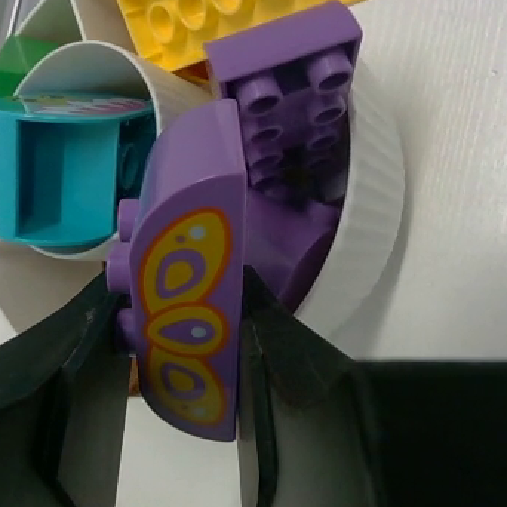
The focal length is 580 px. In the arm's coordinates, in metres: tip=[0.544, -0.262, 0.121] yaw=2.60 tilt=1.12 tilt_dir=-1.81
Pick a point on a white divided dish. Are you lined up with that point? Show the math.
White divided dish: at (33, 280)
Where the gripper would land if it went straight down: (329, 285)
Offset right in the picture ≈ -0.088 m
Offset up in the picture ≈ 0.002 m
Picture right, in the arm's axes = (cos(yaw), sin(yaw)) = (cos(2.60), sin(2.60)) = (-0.857, 0.516)
Picture up, in the arm's axes = (-sin(yaw), cos(yaw)) = (-0.516, -0.857)
Move = offset right × picture right + offset up × picture up = -0.088 × (-0.857, 0.516) + 0.002 × (-0.516, -0.857) = (0.074, -0.047) m
Goal = tip + move = (0.544, -0.262) + (0.074, -0.047) = (0.618, -0.309) m
Distance to move = √(0.074² + (-0.047)²) = 0.088 m
Lined up (within 0.02 m)? 0.088 ≥ 0.02, so no
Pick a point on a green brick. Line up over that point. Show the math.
Green brick: at (20, 51)
Where the gripper would land if it went straight down: (329, 285)
Offset right in the picture ≈ -0.075 m
Offset up in the picture ≈ 0.082 m
Picture right, in the arm's axes = (cos(yaw), sin(yaw)) = (cos(2.60), sin(2.60)) = (-0.857, 0.516)
Picture up, in the arm's axes = (-sin(yaw), cos(yaw)) = (-0.516, -0.857)
Move = offset right × picture right + offset up × picture up = -0.075 × (-0.857, 0.516) + 0.082 × (-0.516, -0.857) = (0.022, -0.109) m
Goal = tip + move = (0.544, -0.262) + (0.022, -0.109) = (0.566, -0.371) m
Distance to move = √(0.022² + (-0.109)²) = 0.111 m
Lined up before moving (within 0.02 m)? 0.111 ≥ 0.02, so no
